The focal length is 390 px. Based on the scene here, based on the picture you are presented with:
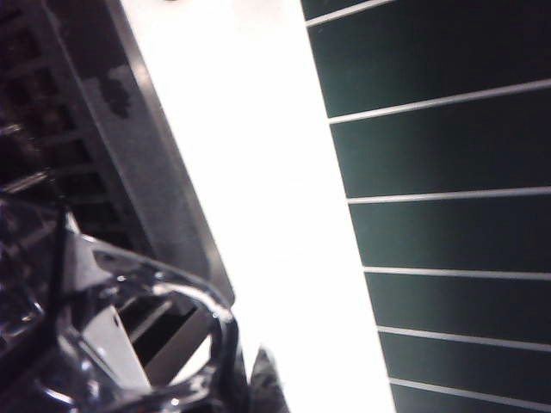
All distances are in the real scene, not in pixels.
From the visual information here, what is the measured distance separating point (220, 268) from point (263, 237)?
0.228 feet

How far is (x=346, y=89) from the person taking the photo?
0.311 meters

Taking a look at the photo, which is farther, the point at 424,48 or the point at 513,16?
the point at 424,48

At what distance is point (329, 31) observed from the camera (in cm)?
29.8

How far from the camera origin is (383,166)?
0.327 meters

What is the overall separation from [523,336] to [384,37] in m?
0.278

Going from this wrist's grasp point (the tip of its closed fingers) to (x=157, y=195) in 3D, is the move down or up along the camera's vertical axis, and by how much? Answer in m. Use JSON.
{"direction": "up", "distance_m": 0.043}

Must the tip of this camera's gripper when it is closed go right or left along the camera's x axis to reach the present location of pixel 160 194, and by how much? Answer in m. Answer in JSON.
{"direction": "left", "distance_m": 0.063}

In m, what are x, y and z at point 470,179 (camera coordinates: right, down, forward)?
(0.145, -0.020, 0.301)

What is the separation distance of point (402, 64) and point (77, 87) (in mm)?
214

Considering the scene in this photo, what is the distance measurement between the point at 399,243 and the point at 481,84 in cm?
14.7

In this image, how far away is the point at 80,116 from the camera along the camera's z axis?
0.204 meters

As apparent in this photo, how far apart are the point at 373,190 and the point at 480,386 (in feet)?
0.750

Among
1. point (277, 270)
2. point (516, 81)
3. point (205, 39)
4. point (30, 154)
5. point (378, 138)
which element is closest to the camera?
point (30, 154)

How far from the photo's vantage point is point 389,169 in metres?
0.325

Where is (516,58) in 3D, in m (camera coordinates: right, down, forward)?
(0.152, -0.095, 0.253)

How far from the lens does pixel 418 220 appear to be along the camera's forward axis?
0.335 m

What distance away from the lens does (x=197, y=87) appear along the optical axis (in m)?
0.280

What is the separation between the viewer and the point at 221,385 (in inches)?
3.19

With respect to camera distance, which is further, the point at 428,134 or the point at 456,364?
the point at 456,364

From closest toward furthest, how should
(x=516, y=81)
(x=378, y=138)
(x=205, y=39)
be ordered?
(x=516, y=81), (x=205, y=39), (x=378, y=138)

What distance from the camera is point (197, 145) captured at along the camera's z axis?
0.277 metres

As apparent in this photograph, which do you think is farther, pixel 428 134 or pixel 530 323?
pixel 530 323

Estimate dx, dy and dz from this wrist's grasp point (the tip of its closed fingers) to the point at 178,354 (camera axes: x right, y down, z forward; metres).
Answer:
(-0.055, 0.057, 0.151)

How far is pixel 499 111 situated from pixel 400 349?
0.844 ft

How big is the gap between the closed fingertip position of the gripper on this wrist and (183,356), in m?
0.173

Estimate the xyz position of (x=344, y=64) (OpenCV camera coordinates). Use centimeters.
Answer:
(5.0, -10.9, 30.3)
